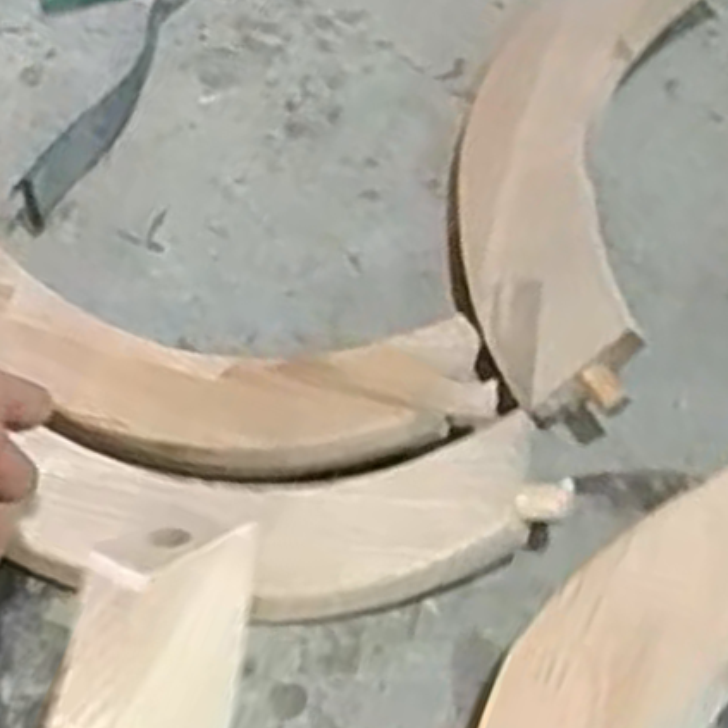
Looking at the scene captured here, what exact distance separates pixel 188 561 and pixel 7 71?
424 mm

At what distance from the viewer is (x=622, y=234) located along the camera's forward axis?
705 mm

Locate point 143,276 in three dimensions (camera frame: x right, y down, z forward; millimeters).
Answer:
(-119, -47, 702)

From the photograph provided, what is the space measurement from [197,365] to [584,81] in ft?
0.804

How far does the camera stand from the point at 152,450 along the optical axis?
612mm

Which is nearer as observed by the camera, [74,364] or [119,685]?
[119,685]

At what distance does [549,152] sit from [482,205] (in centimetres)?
5.0

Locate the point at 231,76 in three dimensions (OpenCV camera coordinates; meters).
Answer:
(-0.079, -0.171, 0.775)

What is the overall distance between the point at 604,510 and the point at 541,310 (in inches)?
3.88

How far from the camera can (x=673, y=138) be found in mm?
739

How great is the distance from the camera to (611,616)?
54.3 cm

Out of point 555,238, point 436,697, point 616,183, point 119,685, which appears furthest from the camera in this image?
point 616,183

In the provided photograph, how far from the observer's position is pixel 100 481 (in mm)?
606

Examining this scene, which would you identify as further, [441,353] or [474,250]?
[474,250]

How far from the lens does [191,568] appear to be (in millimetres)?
477

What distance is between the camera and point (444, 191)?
72.4cm

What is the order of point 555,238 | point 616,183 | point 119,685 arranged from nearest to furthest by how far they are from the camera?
point 119,685 → point 555,238 → point 616,183

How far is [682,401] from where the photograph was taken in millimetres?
655

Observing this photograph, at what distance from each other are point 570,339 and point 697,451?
8.7cm

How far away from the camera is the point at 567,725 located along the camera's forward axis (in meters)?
0.531

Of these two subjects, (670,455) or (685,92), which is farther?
(685,92)

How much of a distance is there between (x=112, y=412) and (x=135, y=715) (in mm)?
188

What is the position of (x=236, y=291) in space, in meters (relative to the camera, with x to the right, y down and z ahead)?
(-0.068, -0.039, 0.695)
